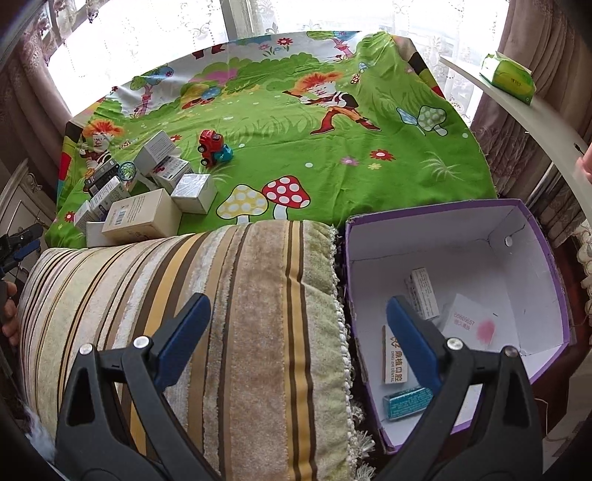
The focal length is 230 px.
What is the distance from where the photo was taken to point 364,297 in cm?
28.7

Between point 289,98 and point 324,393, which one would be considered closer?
point 324,393

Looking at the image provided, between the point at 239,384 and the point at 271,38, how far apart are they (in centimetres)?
75.5

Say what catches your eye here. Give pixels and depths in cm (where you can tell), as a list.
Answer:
- open purple box (547,258)
- red toy truck (212,145): 29.1 cm
- teal packet (406,402): 18.9 cm

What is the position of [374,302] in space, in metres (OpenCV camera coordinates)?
(0.100, 0.096, 0.281)

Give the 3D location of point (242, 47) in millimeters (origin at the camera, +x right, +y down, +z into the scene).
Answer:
(-166, -533, 490)

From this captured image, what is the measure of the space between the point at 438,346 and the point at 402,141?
1.053 feet

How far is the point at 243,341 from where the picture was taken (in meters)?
0.107

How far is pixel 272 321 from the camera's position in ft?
0.391

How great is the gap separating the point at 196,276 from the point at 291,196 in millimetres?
161

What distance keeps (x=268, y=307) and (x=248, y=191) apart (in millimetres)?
186

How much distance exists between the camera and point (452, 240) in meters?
0.302

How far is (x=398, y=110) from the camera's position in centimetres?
31.5

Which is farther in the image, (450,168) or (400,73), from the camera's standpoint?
(400,73)

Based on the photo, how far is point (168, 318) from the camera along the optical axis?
0.364 feet

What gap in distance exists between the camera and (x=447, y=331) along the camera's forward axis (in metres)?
0.223

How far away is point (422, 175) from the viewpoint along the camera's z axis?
0.875 feet

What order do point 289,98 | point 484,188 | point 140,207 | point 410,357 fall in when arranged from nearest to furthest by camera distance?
point 410,357, point 140,207, point 484,188, point 289,98
